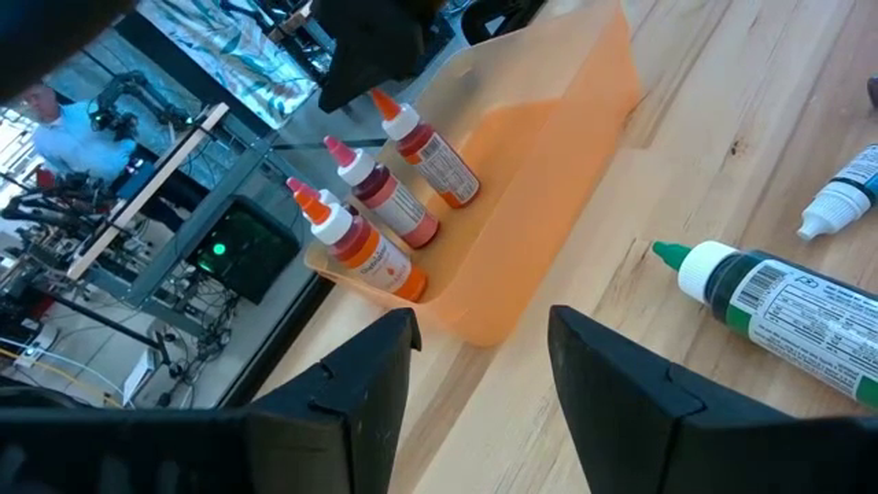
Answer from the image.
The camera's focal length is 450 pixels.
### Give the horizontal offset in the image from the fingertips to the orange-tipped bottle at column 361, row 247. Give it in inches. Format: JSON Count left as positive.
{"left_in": 2.6}

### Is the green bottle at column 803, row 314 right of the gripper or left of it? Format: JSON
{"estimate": "right"}

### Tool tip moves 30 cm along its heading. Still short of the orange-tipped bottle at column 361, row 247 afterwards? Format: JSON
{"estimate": false}

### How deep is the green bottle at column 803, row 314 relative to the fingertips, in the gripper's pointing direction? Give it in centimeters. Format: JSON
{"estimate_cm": 4.1}

